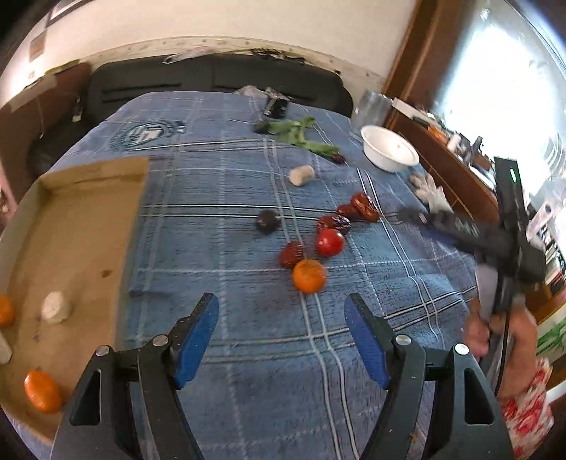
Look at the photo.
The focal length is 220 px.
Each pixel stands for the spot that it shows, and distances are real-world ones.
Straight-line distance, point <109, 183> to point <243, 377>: 27.3 centimetres.
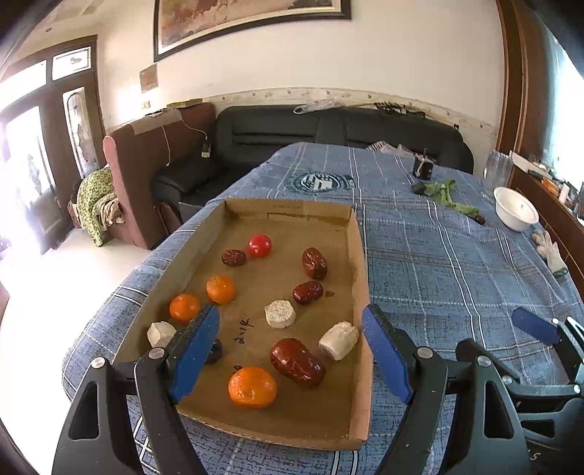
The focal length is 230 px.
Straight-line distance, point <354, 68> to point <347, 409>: 172.9 centimetres.
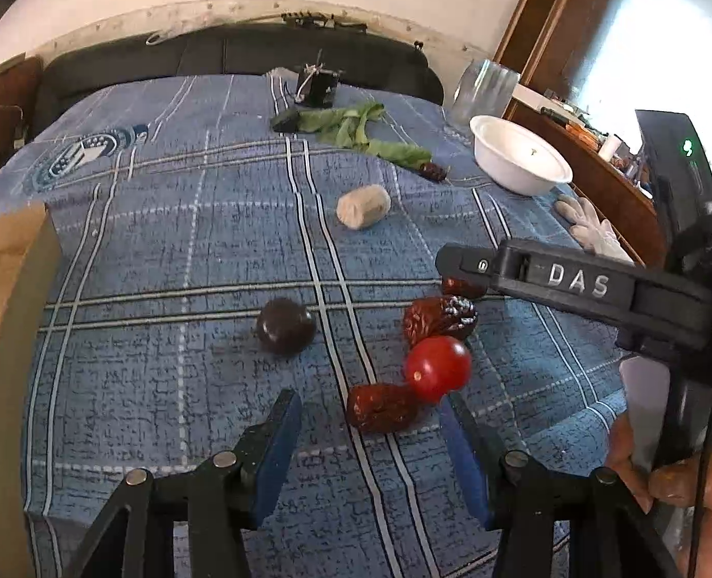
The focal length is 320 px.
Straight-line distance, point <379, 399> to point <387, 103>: 50.6 centimetres.
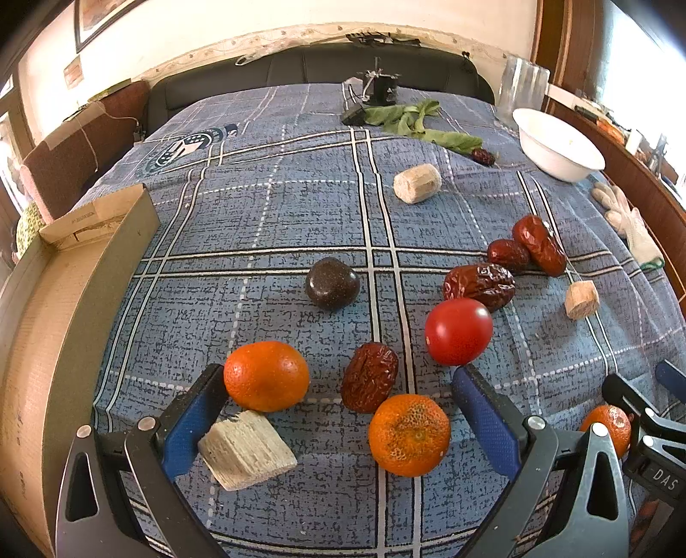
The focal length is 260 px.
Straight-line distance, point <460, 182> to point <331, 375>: 19.3 centimetres.
